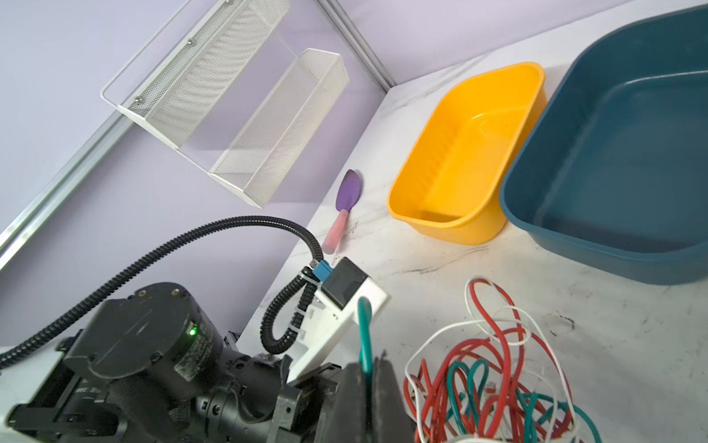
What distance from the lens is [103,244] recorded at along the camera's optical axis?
22.09 inches

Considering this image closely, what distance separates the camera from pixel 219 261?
2.222 feet

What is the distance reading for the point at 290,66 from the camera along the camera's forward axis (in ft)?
2.210

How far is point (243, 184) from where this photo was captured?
65.0 centimetres

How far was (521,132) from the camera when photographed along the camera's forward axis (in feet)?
1.053

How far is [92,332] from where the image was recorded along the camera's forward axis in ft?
0.615

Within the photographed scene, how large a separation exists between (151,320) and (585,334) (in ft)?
1.055

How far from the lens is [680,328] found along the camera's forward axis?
0.211 metres

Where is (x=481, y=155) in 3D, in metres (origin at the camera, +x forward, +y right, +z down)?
(0.433, 0.189, -0.092)

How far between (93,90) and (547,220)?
0.722 meters

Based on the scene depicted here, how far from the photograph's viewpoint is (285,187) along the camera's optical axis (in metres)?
0.736

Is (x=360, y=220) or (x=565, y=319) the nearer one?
(x=565, y=319)

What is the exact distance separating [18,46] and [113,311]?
0.558 metres

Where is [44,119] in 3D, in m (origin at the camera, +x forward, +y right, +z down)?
(0.502, -0.502, -0.157)

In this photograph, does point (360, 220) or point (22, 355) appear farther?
point (360, 220)

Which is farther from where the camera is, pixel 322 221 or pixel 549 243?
pixel 322 221

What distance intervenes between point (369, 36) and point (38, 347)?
788 mm

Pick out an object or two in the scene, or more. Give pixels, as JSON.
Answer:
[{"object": "green cable", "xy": [363, 331]}]
